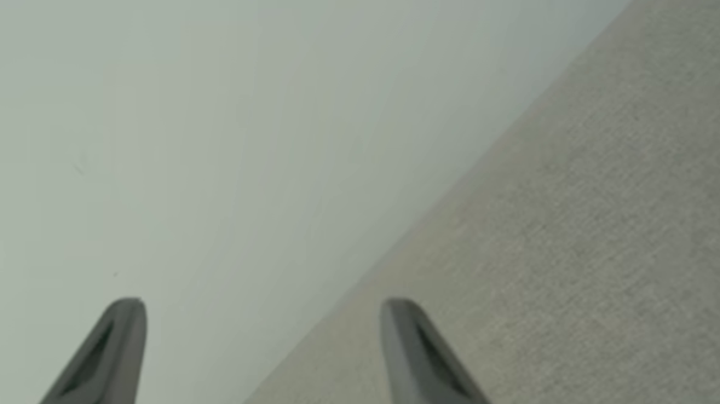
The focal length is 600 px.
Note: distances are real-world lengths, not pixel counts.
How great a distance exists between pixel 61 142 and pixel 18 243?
14.7cm

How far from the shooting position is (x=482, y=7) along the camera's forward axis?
0.556 m

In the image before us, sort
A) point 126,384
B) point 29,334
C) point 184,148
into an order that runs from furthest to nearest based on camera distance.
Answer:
point 29,334 > point 184,148 > point 126,384

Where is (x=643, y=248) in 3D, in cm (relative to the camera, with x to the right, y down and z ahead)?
(11.1, 1.9, 25.4)

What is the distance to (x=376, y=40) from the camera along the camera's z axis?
0.561 m

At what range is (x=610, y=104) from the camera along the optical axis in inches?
13.29

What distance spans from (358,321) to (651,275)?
220mm

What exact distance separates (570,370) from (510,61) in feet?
1.271

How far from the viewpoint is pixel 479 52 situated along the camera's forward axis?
0.571 m

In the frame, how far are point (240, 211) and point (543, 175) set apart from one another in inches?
14.23

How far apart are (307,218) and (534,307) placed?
379 mm

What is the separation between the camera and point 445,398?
8.2 cm

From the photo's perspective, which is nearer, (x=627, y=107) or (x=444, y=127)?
(x=627, y=107)

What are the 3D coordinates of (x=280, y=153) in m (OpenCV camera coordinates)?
(-0.081, -0.049, 0.600)

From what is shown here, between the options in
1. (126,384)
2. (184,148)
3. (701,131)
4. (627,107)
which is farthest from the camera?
(184,148)

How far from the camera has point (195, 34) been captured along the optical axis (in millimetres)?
545

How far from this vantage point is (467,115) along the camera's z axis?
1.957 feet

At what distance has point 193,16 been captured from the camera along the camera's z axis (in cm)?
53.9

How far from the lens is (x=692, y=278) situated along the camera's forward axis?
0.228 m

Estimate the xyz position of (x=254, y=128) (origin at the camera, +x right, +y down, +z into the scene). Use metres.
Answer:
(-0.104, -0.072, 0.587)

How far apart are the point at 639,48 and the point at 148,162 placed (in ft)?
1.445

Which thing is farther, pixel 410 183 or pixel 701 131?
pixel 410 183

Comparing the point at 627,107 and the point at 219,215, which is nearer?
the point at 627,107
